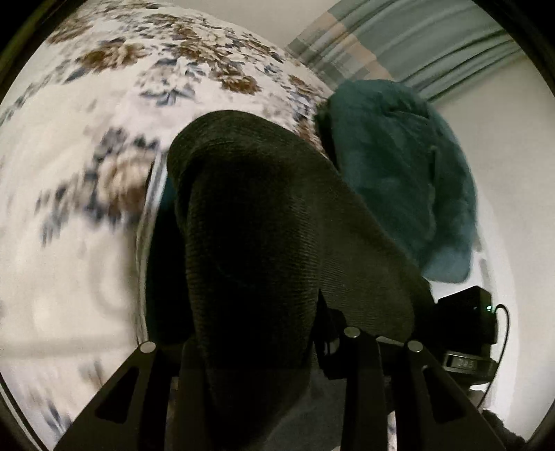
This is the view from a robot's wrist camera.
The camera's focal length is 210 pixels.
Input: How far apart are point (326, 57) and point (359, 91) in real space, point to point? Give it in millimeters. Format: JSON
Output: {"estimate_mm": 639}
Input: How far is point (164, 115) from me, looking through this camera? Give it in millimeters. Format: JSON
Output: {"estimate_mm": 256}
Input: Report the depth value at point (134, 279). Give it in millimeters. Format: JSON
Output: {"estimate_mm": 185}
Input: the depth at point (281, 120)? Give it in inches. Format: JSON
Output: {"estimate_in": 17.0}
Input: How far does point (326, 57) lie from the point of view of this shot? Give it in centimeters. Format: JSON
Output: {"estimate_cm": 77.2}
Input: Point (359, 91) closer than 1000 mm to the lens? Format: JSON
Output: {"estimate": true}
